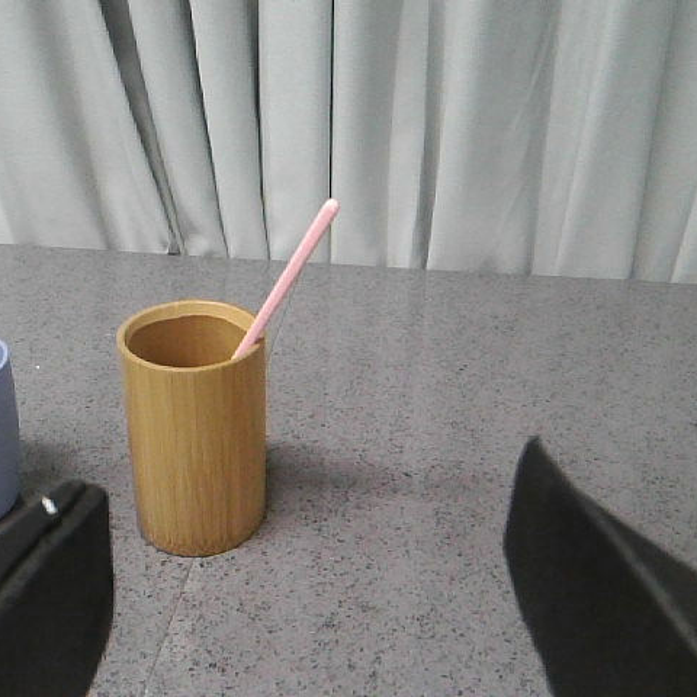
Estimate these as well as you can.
Is the gripper horizontally offset to the right of the bamboo cylinder?
yes

Would advancing the gripper 540 mm along its pointing direction leave the fingertips short of the point level with the bamboo cylinder?
no

